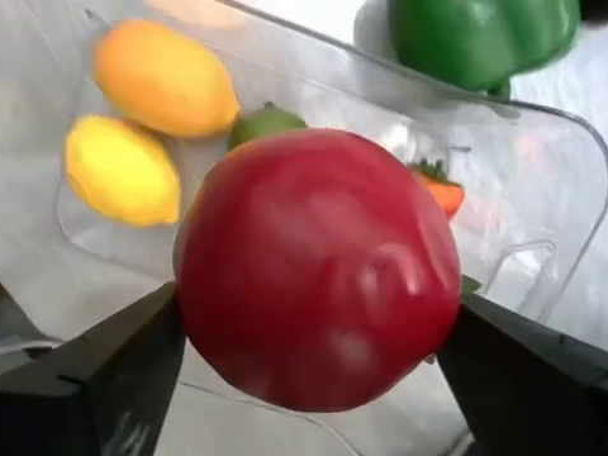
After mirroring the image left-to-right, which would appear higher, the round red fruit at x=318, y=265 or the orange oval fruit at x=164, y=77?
the orange oval fruit
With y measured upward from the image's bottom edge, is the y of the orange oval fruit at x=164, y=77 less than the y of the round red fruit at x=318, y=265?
no
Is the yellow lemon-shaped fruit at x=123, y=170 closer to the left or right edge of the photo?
left
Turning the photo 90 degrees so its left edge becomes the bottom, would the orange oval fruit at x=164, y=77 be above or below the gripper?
below
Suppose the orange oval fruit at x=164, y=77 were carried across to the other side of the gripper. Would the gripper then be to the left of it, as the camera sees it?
yes
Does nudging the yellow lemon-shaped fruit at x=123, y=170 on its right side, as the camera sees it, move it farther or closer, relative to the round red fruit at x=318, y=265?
farther
